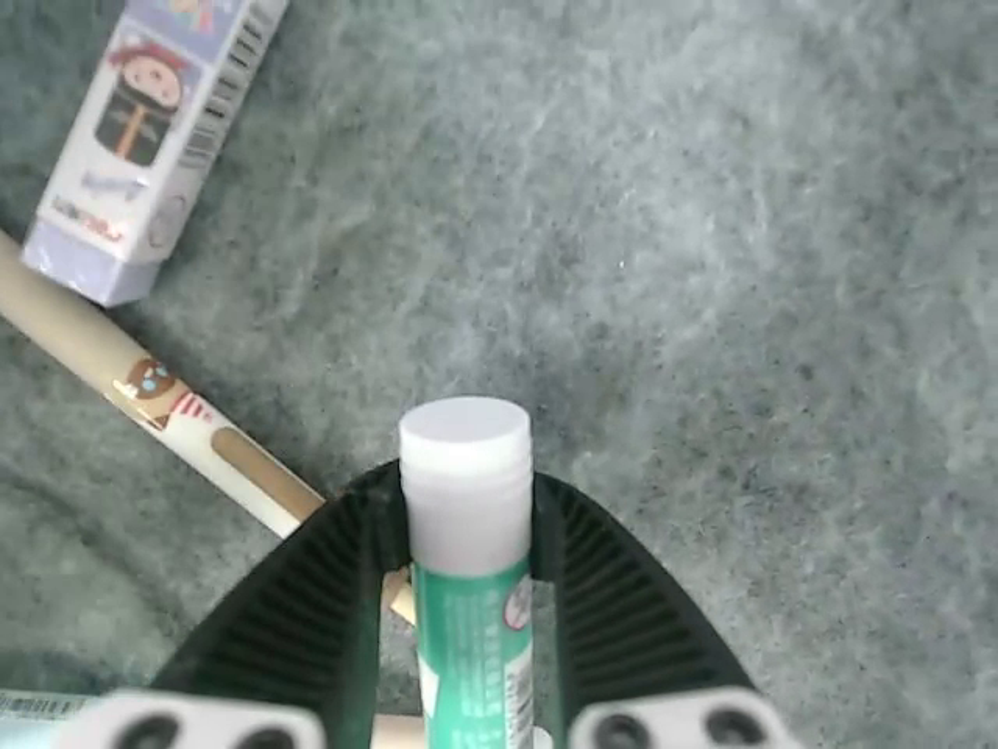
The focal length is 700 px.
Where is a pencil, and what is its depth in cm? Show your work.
Pixel: (172, 414)
Endpoints: (125, 413), (165, 363)
Apparent size = sqrt((165 - 125)^2 + (413 - 363)^2) = 64 px
Real size: about 1.1 cm
Depth = focal length * real size / apparent size = 700 * 1.1 / 64 = 12.0 cm
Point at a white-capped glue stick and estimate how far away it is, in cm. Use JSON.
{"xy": [467, 459], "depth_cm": 10.9}
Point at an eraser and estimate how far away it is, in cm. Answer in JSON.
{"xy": [148, 149], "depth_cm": 11.4}
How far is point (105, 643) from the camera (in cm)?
14.9
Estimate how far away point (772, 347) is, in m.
0.142
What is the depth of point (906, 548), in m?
0.154
